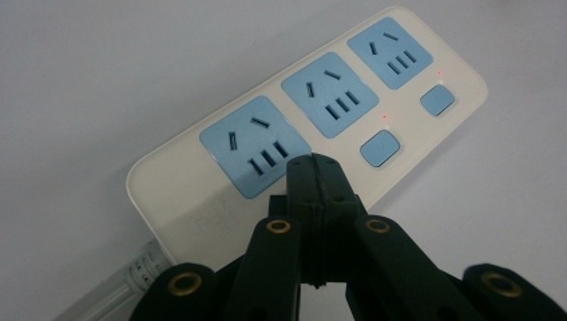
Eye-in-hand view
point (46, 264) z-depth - 12.0 cm
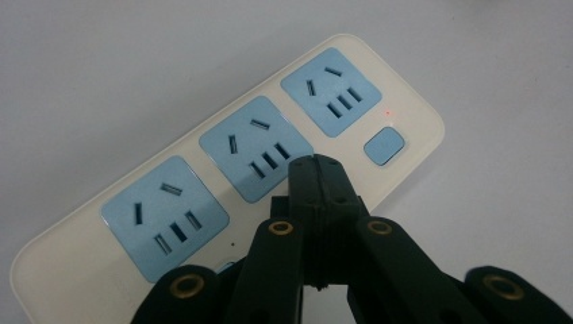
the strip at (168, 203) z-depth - 10.5 cm
